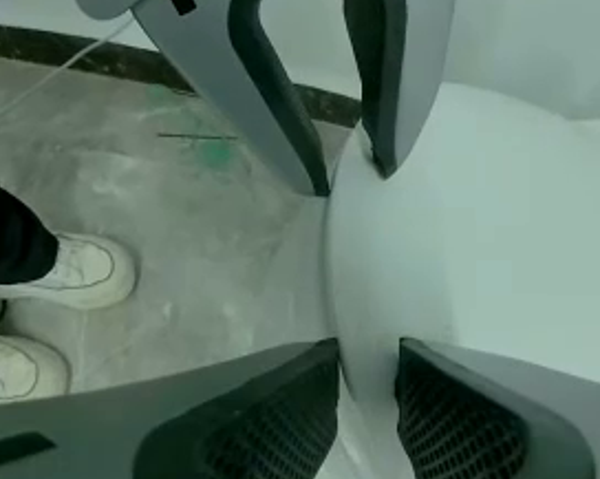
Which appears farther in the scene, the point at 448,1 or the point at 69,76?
the point at 69,76

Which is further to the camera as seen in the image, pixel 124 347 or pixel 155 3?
pixel 124 347

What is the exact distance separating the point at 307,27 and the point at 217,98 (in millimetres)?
588

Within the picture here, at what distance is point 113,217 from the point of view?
0.539m

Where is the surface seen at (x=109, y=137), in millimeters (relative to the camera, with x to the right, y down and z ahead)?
(-364, -176, 586)

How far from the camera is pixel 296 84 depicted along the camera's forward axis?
663 millimetres

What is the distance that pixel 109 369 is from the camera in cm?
48.0

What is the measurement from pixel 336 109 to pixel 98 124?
1.634 feet

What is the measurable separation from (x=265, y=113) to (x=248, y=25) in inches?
1.16

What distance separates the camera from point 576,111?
66.4 cm

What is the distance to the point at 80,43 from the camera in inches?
21.76

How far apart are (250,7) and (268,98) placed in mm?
30

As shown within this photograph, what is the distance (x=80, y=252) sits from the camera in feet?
1.558

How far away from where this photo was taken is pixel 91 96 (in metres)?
0.604

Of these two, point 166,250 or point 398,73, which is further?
point 166,250

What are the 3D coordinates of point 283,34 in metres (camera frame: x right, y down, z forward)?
(-0.045, -0.393, 0.575)

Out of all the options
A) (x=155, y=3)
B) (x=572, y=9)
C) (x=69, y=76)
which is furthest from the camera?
(x=69, y=76)

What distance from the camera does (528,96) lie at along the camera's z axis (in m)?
0.654

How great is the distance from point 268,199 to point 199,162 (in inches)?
5.85

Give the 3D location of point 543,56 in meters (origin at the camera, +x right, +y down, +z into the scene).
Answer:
(0.539, -0.403, 0.543)

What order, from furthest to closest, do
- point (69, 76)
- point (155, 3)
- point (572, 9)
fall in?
1. point (69, 76)
2. point (572, 9)
3. point (155, 3)

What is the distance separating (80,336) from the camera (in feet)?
1.560

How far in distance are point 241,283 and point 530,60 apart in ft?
2.525
